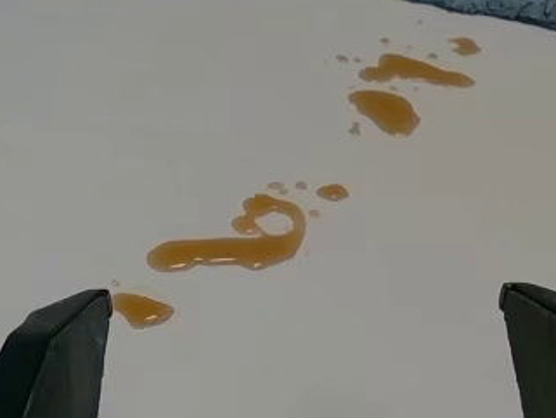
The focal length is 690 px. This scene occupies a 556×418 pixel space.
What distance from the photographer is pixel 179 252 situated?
23.9 cm

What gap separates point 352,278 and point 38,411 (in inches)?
6.47

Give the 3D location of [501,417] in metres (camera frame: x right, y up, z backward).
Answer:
(0.067, -0.062, -0.201)

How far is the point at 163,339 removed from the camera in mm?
209

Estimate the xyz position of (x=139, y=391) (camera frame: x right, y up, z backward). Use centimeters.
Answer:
(-4.0, -5.3, -19.3)

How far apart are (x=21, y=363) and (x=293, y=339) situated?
133 mm

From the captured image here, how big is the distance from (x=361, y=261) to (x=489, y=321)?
48 millimetres

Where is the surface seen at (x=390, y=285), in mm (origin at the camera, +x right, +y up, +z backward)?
(39, -27, -238)

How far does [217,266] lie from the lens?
0.24 metres

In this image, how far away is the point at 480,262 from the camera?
25.3cm

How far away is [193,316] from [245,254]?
35 mm

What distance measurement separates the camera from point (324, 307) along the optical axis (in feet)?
0.74

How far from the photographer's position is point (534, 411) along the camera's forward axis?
107 millimetres

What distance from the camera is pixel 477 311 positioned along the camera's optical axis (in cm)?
23.3

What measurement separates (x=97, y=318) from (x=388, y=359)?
0.12m

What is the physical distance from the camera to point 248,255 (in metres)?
0.24

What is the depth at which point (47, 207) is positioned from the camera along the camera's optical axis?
24.8 cm
